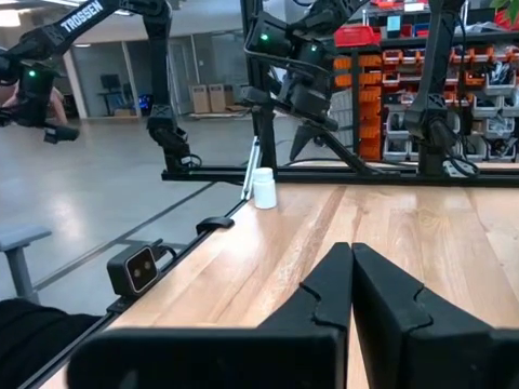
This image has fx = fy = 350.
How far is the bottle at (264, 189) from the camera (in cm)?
64.2
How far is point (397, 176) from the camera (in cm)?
71.6
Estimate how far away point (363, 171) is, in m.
0.741
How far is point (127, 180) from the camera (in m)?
3.594
